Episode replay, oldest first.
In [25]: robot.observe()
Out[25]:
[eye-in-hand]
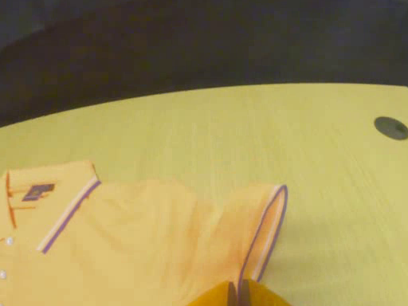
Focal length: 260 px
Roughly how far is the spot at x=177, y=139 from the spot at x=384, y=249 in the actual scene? 274mm
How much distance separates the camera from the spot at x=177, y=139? 330mm
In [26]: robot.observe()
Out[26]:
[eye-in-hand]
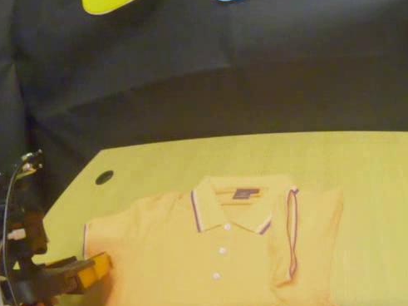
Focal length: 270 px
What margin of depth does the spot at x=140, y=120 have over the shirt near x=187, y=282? 430mm
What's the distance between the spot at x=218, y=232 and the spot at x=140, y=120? 478mm
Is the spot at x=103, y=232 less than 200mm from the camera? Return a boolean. false
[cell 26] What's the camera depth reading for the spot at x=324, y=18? 428mm
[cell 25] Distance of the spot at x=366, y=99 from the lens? 358mm
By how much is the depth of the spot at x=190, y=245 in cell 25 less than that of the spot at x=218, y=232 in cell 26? 180mm
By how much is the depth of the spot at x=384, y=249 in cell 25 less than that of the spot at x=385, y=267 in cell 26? 73mm
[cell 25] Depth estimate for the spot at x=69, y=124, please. 415mm
